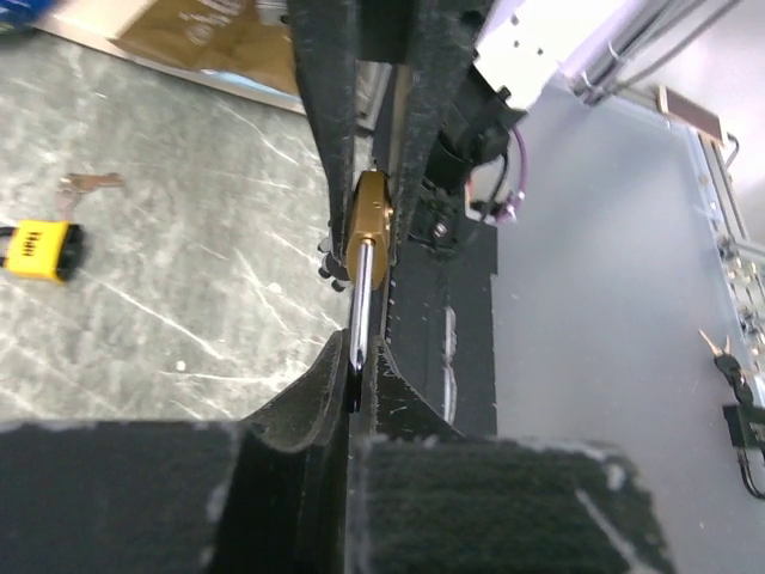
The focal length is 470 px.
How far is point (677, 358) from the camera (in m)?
0.564
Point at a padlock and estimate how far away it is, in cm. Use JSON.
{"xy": [46, 250], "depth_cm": 35.7}
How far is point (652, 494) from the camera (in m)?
0.472
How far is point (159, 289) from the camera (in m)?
0.401
